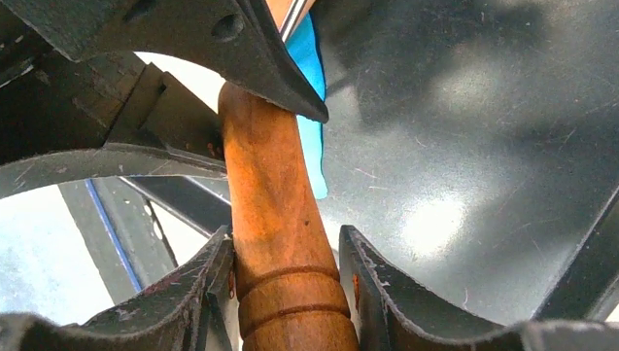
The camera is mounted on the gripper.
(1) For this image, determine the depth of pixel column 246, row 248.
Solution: It's roughly 11.5 centimeters from the lens.
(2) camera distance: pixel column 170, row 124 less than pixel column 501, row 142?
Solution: Yep.
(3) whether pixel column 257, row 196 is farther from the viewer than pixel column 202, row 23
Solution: Yep.
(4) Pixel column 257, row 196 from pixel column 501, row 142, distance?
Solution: It's about 11.3 centimeters.
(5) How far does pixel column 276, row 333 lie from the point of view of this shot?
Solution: Around 9.7 centimeters.
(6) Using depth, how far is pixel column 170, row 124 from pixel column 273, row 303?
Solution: Estimated: 7.2 centimeters.
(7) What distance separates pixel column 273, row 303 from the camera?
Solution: Somewhere near 10.1 centimeters.
